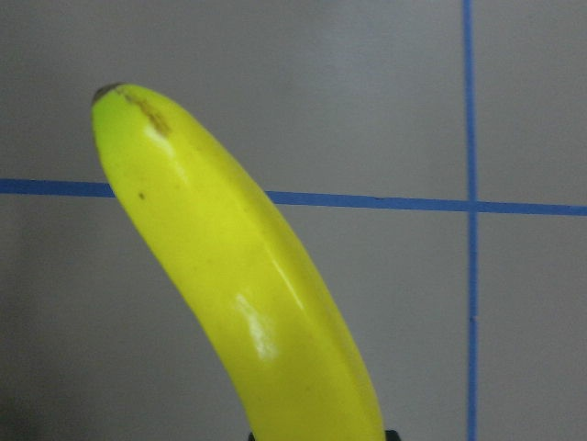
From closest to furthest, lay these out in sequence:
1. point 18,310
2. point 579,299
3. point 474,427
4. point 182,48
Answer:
point 18,310 < point 182,48 < point 474,427 < point 579,299

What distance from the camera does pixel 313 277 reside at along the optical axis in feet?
0.40

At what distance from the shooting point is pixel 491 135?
0.40 metres

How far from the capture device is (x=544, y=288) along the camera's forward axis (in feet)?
1.38

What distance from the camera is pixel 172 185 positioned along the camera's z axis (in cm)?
11.9

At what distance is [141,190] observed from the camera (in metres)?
0.12

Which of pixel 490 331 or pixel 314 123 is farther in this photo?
pixel 490 331

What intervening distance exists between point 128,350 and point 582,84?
0.49m

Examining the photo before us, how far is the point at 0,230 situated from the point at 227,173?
24.4cm

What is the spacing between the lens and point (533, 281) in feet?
1.37

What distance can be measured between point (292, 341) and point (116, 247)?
0.772 ft

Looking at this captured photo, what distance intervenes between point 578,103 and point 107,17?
44.1 centimetres

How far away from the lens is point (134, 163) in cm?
12.2

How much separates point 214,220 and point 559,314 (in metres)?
0.43

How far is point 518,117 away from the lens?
16.08 inches

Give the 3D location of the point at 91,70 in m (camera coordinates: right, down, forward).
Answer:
(-0.143, -0.108, 0.301)

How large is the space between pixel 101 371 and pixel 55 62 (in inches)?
8.67

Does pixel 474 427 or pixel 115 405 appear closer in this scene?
pixel 115 405

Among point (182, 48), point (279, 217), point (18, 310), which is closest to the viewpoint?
point (279, 217)

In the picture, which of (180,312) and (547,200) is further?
(547,200)

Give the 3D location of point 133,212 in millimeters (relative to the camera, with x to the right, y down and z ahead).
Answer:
(-47, -3, 126)

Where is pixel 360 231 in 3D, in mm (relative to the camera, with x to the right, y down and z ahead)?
(58, 8, 363)

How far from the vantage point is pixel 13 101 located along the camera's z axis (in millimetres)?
288
